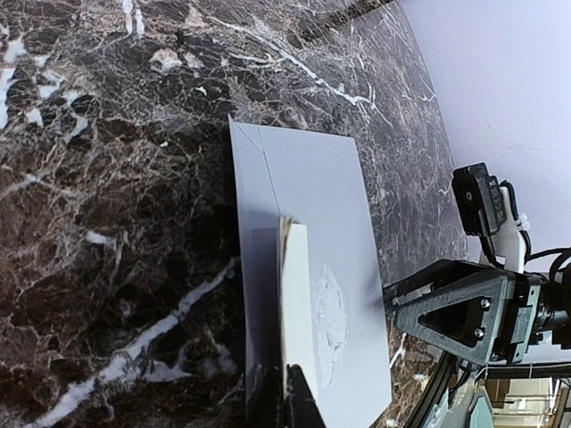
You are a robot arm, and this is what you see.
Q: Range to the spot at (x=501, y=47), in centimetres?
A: 48.9 centimetres from the camera.
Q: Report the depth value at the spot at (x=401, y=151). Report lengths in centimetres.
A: That's 31.5 centimetres.
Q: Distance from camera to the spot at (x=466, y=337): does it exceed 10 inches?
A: nope
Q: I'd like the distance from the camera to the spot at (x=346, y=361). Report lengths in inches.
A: Its depth is about 7.0 inches.
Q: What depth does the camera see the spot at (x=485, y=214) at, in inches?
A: About 7.3 inches from the camera.
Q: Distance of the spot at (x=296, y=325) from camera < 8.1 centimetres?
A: nope
